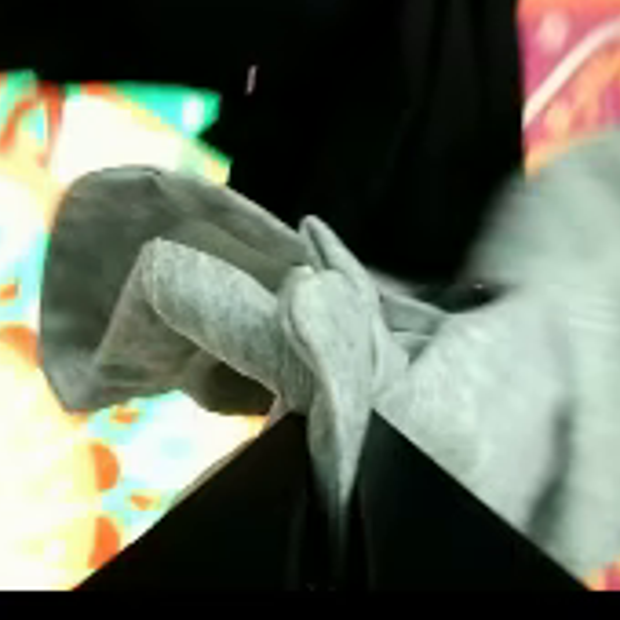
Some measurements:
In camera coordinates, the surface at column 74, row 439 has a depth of 41.8 cm.
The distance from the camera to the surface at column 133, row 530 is 42.0 cm.
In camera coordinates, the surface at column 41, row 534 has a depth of 40.5 cm.
